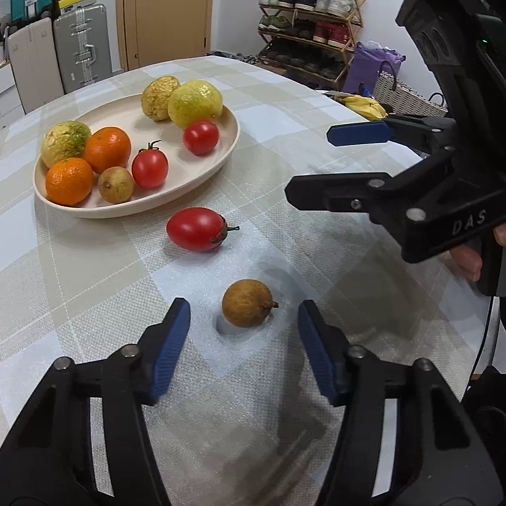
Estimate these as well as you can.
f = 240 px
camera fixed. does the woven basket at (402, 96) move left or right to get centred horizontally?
Left

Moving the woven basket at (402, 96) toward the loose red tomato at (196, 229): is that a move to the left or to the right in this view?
Left

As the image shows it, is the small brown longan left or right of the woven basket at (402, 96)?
Left

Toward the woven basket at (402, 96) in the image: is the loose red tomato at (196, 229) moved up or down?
Up

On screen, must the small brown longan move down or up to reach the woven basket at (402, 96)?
Up

